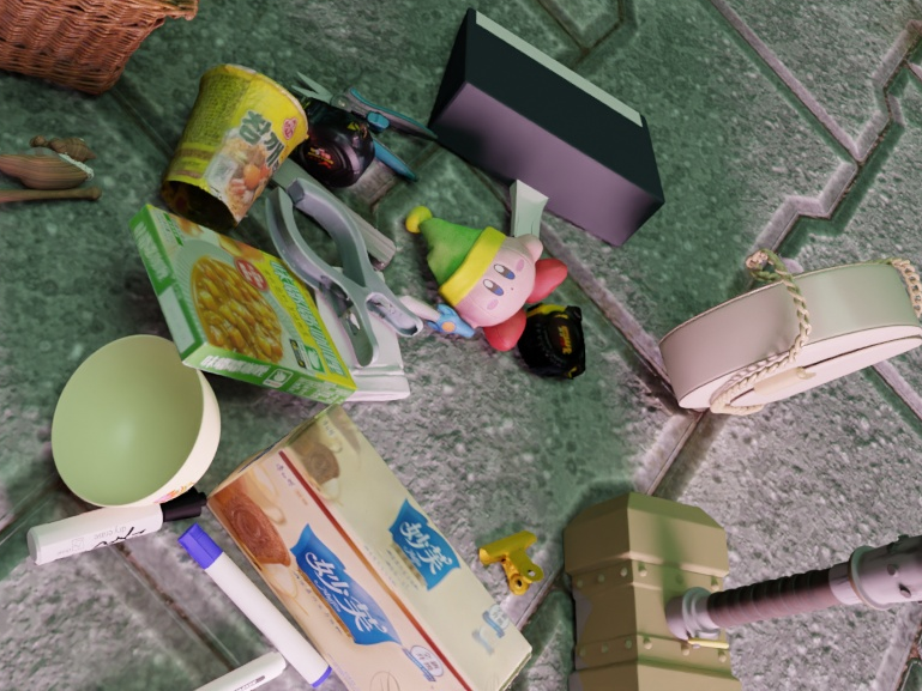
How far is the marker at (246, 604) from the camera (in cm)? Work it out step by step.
Edge pixels: (186, 531), (324, 680)
Real size parallel to the image plane: about 14.4 cm
Size in pixels = sqrt((324 - 186)^2 + (680 - 531)^2) = 203 px
Focal length: about 1100 px
Distance from the camera = focal length * real size / size in pixels = 1100 * 14.4 / 203 = 78.0 cm
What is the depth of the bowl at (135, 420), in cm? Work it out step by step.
Edge pixels: (135, 334), (135, 505)
Real size parallel to the image plane: about 11.8 cm
Size in pixels = 505 - 334 = 171 px
Distance from the camera = focal length * real size / size in pixels = 1100 * 11.8 / 171 = 75.9 cm
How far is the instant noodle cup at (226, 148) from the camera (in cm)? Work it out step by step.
Edge pixels: (266, 75), (203, 225)
Real size parallel to the image plane: about 13.1 cm
Size in pixels = sqrt((266 - 203)^2 + (225 - 75)^2) = 163 px
Distance from the camera = focal length * real size / size in pixels = 1100 * 13.1 / 163 = 88.4 cm
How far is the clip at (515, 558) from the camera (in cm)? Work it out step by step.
Edge pixels: (479, 559), (536, 537)
Real size parallel to the image plane: about 5.0 cm
Size in pixels = sqrt((536 - 479)^2 + (559 - 537)^2) = 61 px
Distance from the camera = focal length * real size / size in pixels = 1100 * 5.0 / 61 = 90.2 cm
